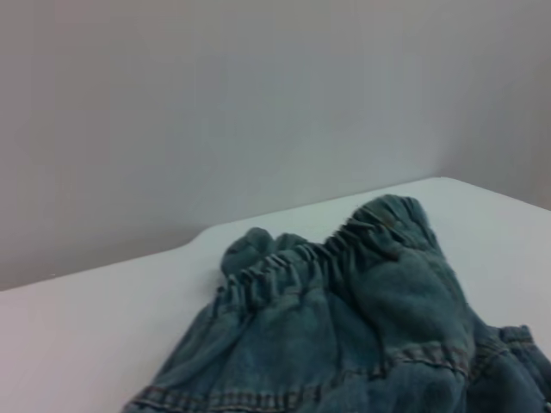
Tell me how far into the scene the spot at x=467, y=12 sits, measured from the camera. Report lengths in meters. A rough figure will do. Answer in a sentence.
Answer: The camera is separated from the spot at x=467, y=12 by 0.61 m.
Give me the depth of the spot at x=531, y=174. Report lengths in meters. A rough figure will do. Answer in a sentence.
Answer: From the lens, the spot at x=531, y=174 is about 0.90 m away.
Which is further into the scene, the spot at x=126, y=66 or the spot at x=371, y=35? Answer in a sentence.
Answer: Between the spot at x=126, y=66 and the spot at x=371, y=35, the more distant from the lens is the spot at x=371, y=35.
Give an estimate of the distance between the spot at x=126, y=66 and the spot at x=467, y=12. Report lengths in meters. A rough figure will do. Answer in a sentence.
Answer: The straight-line distance between the spot at x=126, y=66 and the spot at x=467, y=12 is 0.42 m.
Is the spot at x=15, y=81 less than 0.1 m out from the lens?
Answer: no
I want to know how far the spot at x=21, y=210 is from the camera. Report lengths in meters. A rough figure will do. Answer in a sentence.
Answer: The camera is separated from the spot at x=21, y=210 by 0.37 m.
